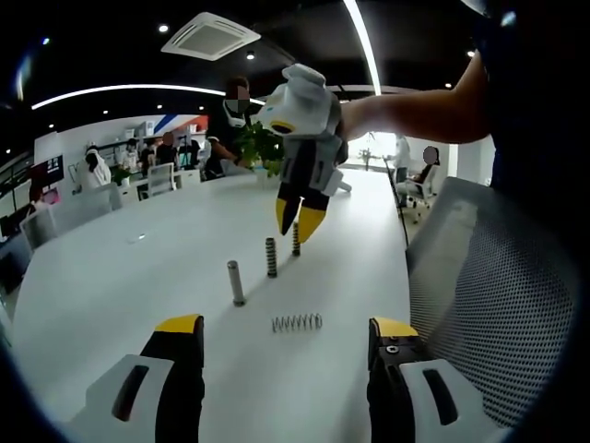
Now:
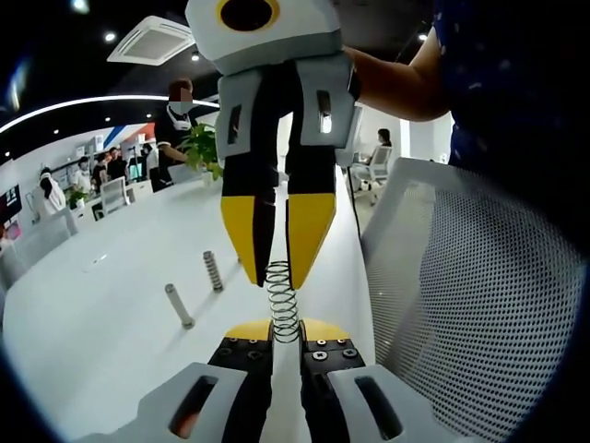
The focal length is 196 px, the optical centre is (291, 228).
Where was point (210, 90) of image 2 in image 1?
[265, 90]
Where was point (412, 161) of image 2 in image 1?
[458, 181]
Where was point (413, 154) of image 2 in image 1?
[459, 174]
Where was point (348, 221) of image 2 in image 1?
[395, 233]
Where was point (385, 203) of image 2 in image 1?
[432, 219]
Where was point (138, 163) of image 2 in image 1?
[188, 152]
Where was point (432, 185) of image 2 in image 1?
[475, 206]
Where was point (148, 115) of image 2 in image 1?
[201, 108]
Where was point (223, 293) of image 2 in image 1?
[276, 280]
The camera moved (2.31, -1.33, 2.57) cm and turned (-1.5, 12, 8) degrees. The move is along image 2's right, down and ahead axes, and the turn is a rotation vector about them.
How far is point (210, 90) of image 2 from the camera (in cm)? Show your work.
Match in image 1: (265, 90)
Lens distortion: too large to triangulate
Depth by eye ≈ 369.8 cm
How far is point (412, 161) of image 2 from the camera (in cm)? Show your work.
Match in image 1: (458, 181)
Lens distortion: too large to triangulate
Depth by eye ≈ 24.3 cm
